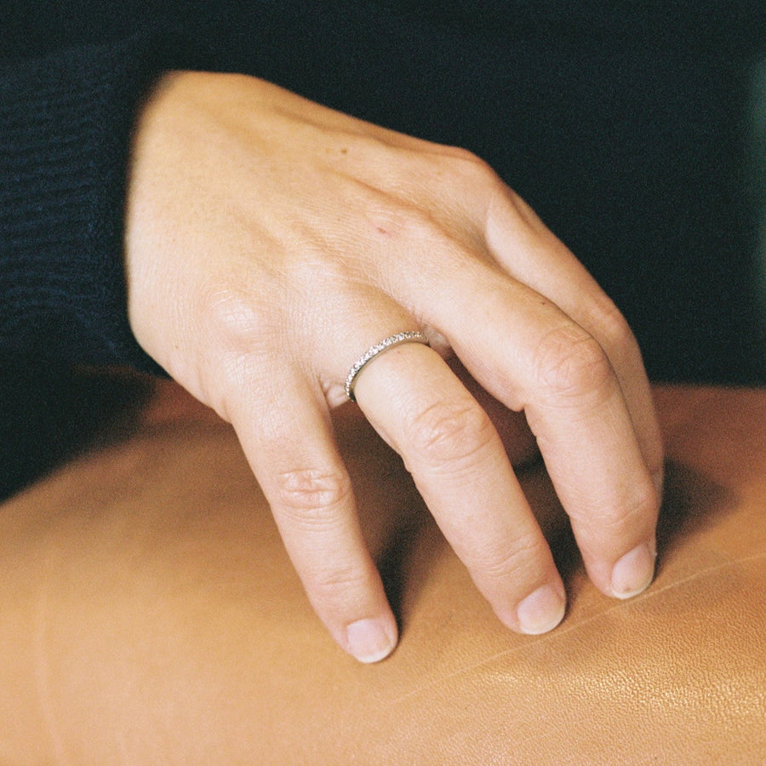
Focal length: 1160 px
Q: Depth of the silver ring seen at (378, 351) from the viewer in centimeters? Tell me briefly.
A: About 24.0 cm.
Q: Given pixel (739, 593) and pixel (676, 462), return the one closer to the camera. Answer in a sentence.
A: Pixel (739, 593) sits closer.
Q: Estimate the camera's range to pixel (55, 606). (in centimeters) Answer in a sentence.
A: It's roughly 25.5 cm from the lens.
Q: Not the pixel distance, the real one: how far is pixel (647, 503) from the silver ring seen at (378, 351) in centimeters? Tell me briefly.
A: About 6.2 cm.
